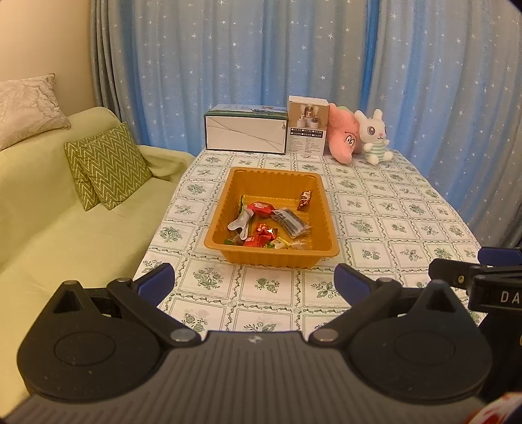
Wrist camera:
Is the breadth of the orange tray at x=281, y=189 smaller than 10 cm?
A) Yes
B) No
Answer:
B
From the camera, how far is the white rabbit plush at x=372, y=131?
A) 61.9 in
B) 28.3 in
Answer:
B
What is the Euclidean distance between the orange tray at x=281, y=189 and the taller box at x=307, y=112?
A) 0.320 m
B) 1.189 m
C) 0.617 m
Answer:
A
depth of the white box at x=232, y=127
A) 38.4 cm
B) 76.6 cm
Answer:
B
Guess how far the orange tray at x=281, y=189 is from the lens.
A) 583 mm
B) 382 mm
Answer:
A
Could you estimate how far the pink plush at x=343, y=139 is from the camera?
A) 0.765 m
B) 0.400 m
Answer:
A
